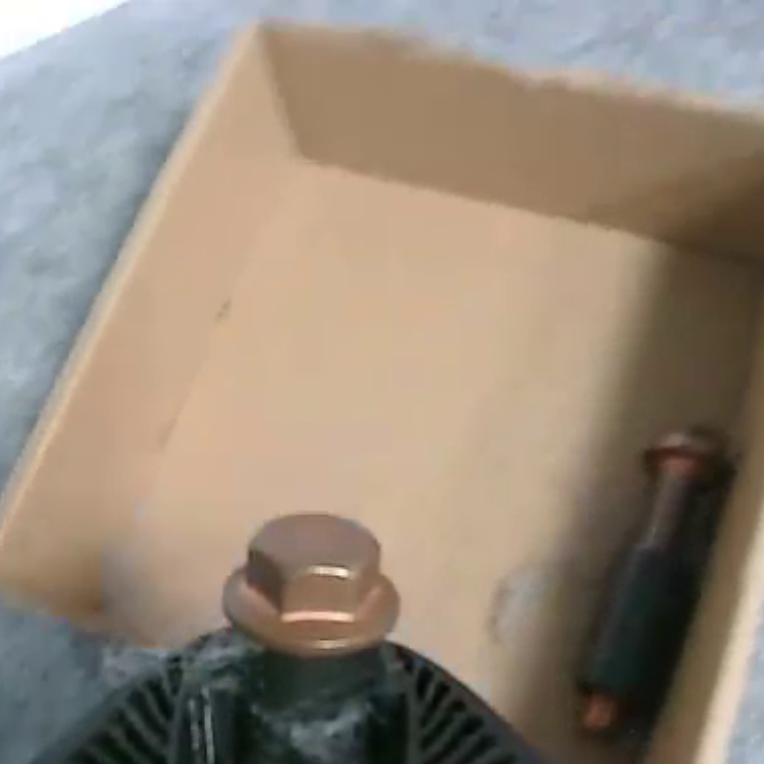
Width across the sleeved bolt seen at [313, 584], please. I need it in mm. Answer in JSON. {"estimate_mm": 19}
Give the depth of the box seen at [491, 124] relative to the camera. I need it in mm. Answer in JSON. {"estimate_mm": 238}
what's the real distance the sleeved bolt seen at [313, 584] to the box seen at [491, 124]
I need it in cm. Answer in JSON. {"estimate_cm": 17.7}
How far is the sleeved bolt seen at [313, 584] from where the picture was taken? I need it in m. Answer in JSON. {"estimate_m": 0.101}
